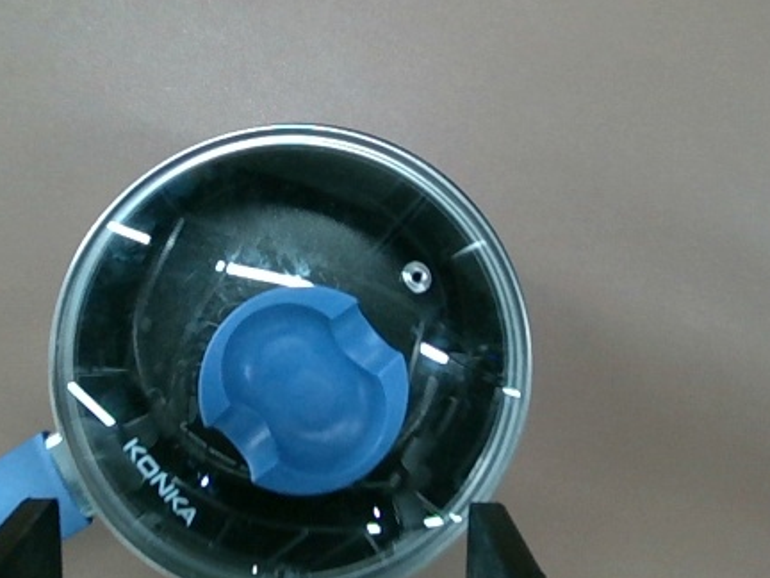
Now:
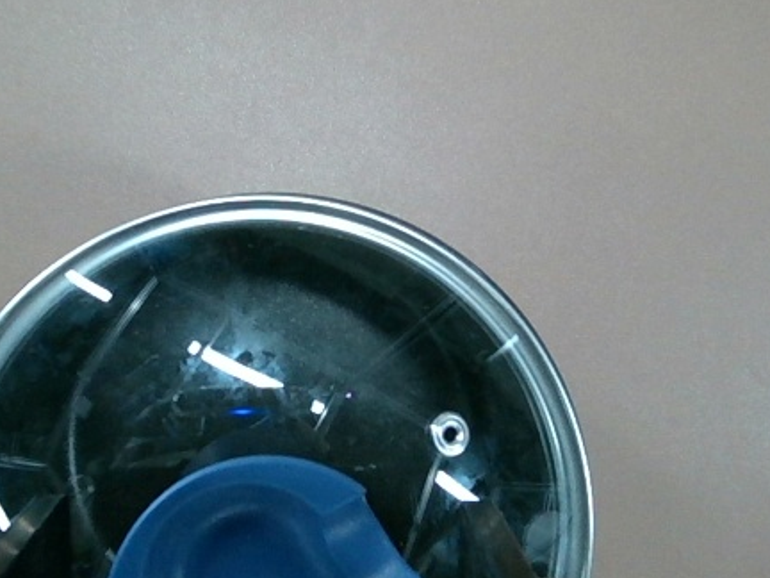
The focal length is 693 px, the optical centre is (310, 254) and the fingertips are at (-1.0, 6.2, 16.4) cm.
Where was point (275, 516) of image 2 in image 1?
[302, 322]
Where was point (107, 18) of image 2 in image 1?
[116, 13]
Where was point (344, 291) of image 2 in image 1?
[334, 208]
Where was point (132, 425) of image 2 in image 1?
[183, 336]
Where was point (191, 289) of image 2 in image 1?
[212, 221]
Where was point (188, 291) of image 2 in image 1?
[210, 223]
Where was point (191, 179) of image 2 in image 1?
[201, 133]
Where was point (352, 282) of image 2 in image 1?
[338, 200]
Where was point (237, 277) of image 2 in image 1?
[248, 206]
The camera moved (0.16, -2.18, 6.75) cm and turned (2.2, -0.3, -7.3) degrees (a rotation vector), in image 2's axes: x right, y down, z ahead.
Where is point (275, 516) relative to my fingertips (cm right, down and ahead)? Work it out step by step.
Match in image 1: (302, 322)
Lens distortion: small
With the camera's turn undone = (302, 322) rotated by (-2.2, 0.3, 7.3) degrees = (295, 348)
Parallax in y = 348 - 516 = -168 px
Pixels from centre = 348 - 254 = 94 px
Depth = (focal length * move down - pixels from centre * move ahead) / parallax = (693 * (-2.18) - 94 * 6.75) / (-168) = (-1510.74 - 634.5) / (-168) = -2145.24 / (-168) = 12.8 cm
Right of the camera = (x - centre x) * depth / focal length = (275 - 310) * 12.8 / 693 = -0.6 cm
Down from the camera = (y - centre y) * depth / focal length = (516 - 254) * 12.8 / 693 = 4.8 cm
From the fingertips = (right, down, depth) - fingertips = (-0.6, 4.8, 12.8) - (-1.0, 6.2, 16.4) = (0.4, -1.4, -3.6) cm
Between the fingers? maybe
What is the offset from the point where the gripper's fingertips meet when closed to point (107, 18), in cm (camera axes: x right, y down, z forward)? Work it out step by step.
Match in image 1: (116, 13)
Lens distortion: small
With the camera's turn undone = (116, 13) rotated by (-2.2, 0.3, 7.3) degrees = (152, 21)
Parallax in x = 152 - 107 = 45 px
Pixels from centre = 152 - 310 = -158 px
Depth = (focal length * move right - pixels from centre * move ahead) / parallax = (693 * 0.16 - (-158) * 6.75) / 45 = (110.88 - (-1066.5)) / 45 = 1177.38 / 45 = 26.2 cm
Right of the camera = (x - centre x) * depth / focal length = (107 - 310) * 26.2 / 693 = -7.7 cm
Down from the camera = (y - centre y) * depth / focal length = (18 - 254) * 26.2 / 693 = -8.9 cm
From the fingertips = (right, down, depth) - fingertips = (-7.7, -8.9, 26.2) - (-1.0, 6.2, 16.4) = (-6.7, -15.1, 9.8) cm
Between the fingers? no
